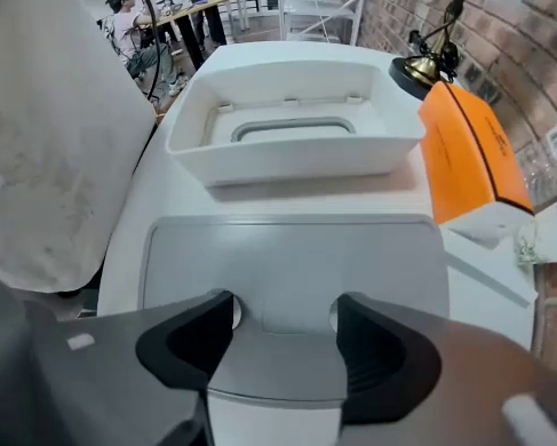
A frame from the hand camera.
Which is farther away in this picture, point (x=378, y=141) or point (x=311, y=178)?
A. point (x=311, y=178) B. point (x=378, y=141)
A
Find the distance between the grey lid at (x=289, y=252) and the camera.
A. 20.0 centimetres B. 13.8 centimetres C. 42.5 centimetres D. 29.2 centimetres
B
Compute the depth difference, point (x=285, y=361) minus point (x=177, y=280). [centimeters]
-3.0 centimetres
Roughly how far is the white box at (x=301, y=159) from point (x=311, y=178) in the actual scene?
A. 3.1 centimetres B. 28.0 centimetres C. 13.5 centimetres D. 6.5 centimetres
A
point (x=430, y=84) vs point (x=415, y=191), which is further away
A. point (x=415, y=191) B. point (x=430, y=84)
B
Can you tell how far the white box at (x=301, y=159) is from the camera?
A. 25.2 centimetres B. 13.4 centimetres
B
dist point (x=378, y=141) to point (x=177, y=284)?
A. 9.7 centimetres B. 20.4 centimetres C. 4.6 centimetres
B
